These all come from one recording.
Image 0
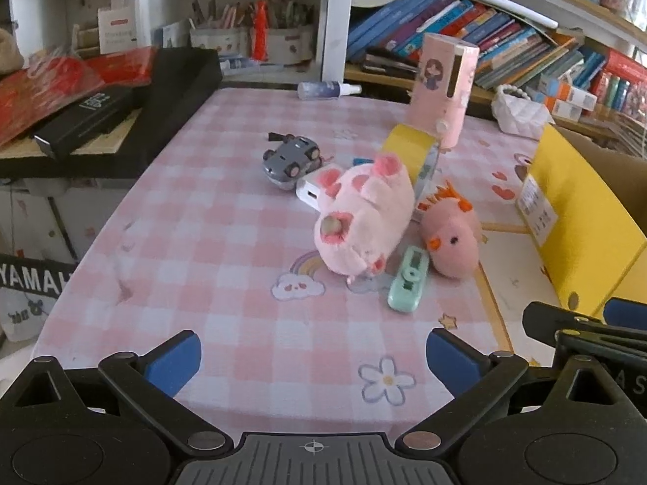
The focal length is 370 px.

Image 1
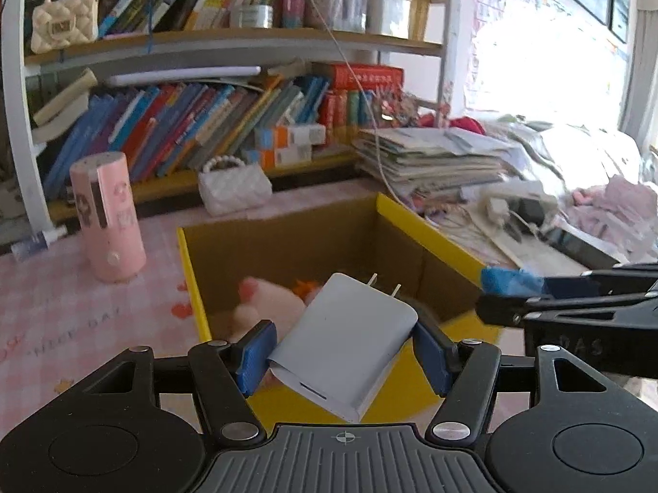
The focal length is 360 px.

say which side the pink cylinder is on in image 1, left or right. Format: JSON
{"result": "left"}

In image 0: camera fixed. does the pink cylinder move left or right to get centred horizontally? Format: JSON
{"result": "left"}

